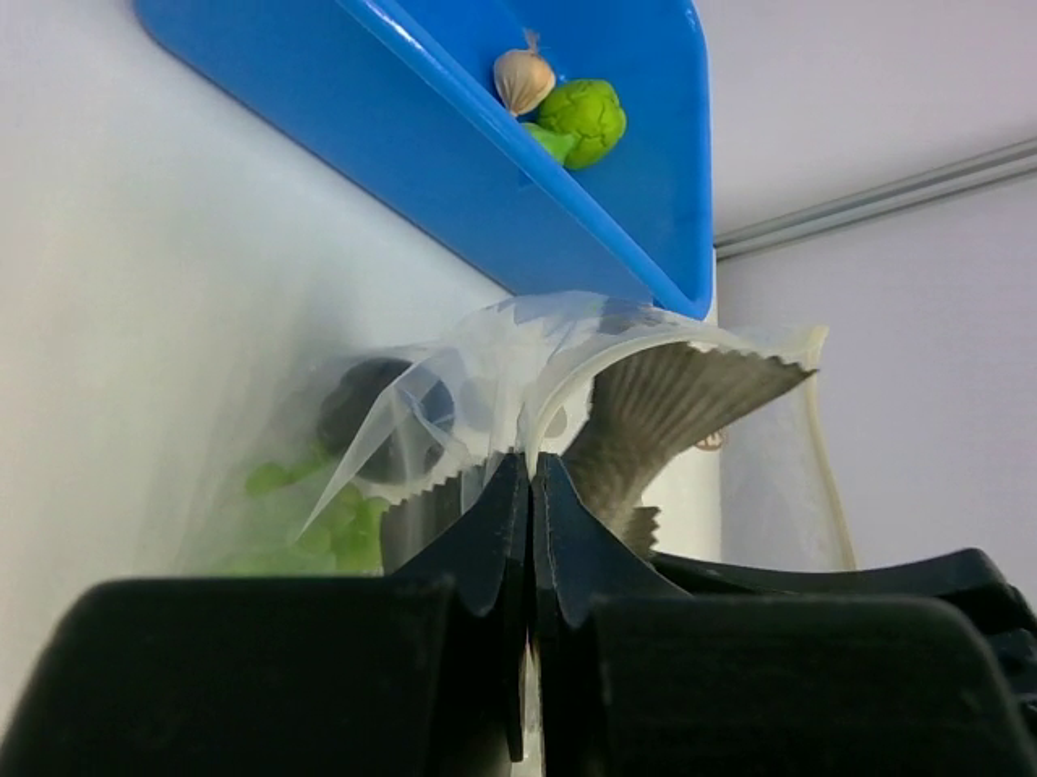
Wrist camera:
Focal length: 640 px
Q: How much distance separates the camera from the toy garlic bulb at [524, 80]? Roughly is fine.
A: 47 centimetres.
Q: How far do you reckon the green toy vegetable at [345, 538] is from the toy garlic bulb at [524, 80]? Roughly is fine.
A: 36 centimetres.
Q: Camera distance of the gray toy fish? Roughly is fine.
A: 18 centimetres.
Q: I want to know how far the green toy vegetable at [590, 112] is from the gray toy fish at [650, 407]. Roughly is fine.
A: 39 centimetres.
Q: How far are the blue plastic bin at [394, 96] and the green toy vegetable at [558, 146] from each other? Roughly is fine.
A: 22 centimetres.
